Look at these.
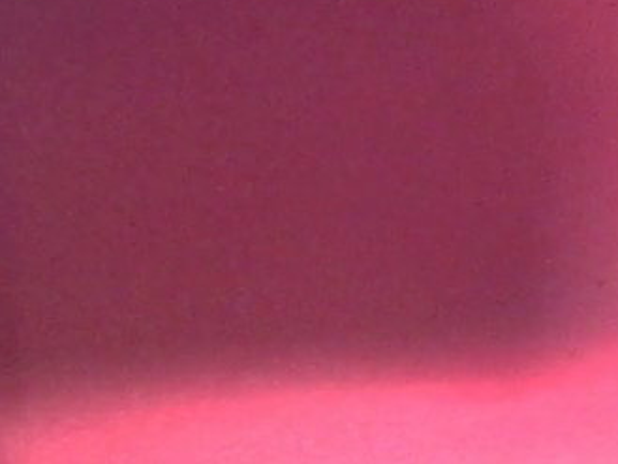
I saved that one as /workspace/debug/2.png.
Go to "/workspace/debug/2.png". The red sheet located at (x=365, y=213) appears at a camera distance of 9.1 cm.
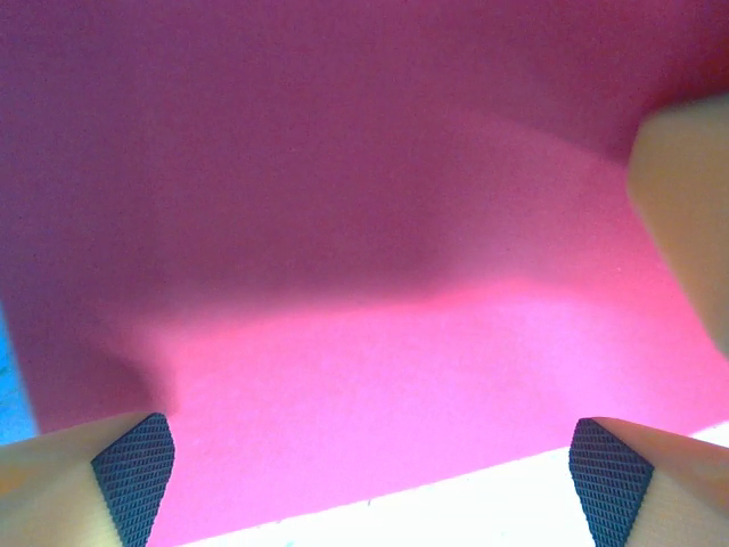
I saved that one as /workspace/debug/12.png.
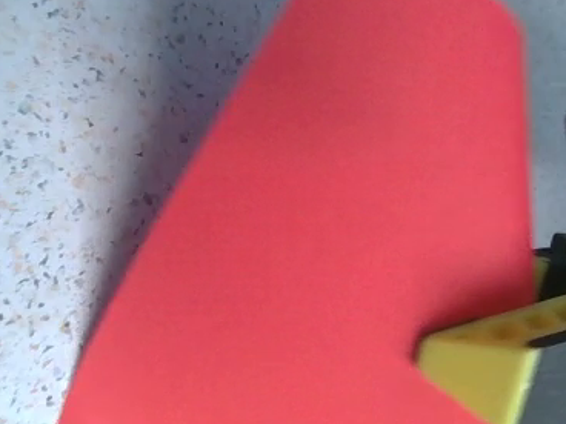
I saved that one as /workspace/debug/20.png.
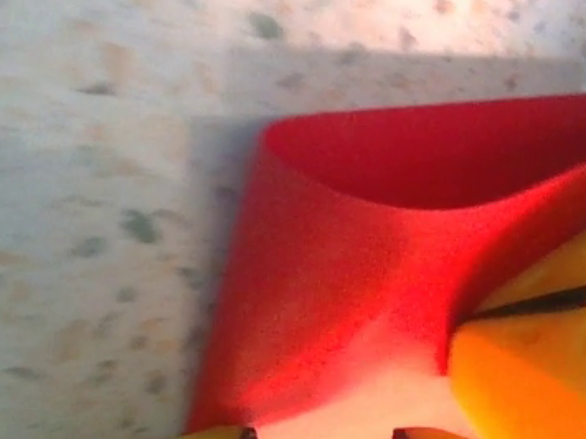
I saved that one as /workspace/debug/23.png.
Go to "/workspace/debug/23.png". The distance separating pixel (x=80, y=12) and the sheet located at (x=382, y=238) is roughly 4.6 cm.
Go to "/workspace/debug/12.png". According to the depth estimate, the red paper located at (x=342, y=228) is 9.6 cm from the camera.
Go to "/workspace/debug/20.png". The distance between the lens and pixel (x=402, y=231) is 19.8 cm.
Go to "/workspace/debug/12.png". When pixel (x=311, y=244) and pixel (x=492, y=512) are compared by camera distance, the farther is pixel (x=492, y=512).
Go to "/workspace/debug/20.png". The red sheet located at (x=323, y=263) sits 19.6 cm from the camera.
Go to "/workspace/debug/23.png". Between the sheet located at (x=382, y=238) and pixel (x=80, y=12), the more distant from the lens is the sheet located at (x=382, y=238).
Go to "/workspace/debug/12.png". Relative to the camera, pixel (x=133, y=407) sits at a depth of 9.8 cm.
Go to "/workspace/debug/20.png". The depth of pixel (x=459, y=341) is 20.7 cm.
